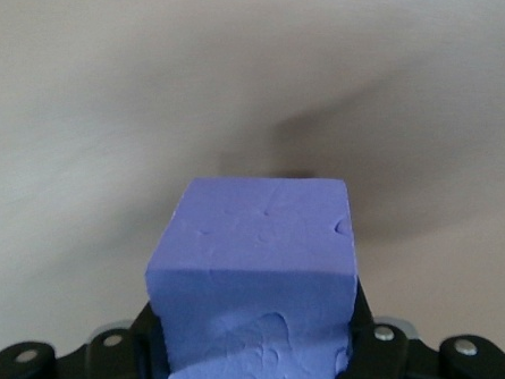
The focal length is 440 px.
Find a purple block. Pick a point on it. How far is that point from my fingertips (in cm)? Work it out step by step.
Where the fingertips would meet: pixel (262, 291), depth ≈ 16.4 cm
Purple block: pixel (251, 276), depth ≈ 12.3 cm
Forward = object depth - fingertip depth = 12.3 - 16.4 = -4.1 cm
Right of the fingertips ≈ 0.0 cm
Down from the fingertips ≈ -1.9 cm
Distance = sqrt(forward^2 + right^2 + down^2) = sqrt((-4.1)^2 + 0.0^2 + (-1.9)^2) = 4.5 cm
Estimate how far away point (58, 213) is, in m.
0.230
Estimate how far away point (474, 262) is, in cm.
21.2
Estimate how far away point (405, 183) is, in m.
0.206
